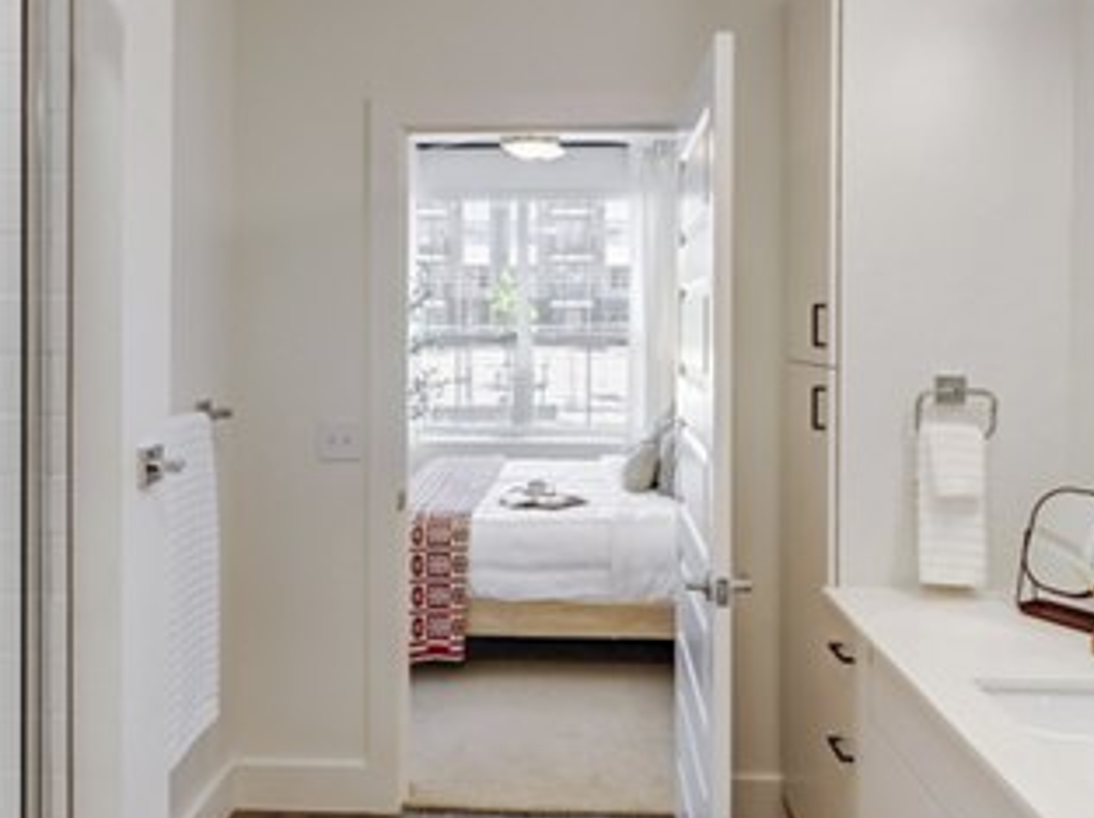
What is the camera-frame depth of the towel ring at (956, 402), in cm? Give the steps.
Edge pixels: (914, 406), (999, 406)
True span across the line of sight ≈ 19.2 cm
Span in the image = 999 - 914 = 85 px
Focal length ≈ 1060 px
Distance = focal length · true span / span in the image = 1060 · 19.2 / 85 = 239.4 cm
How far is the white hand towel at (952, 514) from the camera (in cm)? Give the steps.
Edge pixels: (953, 419), (952, 589)
True span across the line of sight ≈ 37.1 cm
Span in the image = √((953 - 952)² + (589 - 419)²) = 170 px
Distance = focal length · true span / span in the image = 1060 · 37.1 / 170 = 231.3 cm
